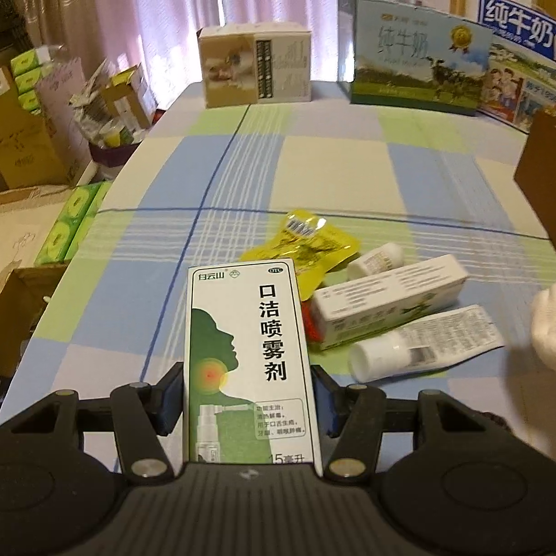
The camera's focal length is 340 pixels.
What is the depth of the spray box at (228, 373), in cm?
14.0
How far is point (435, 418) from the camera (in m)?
0.073
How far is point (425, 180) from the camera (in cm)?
35.5
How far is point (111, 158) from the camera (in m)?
0.965
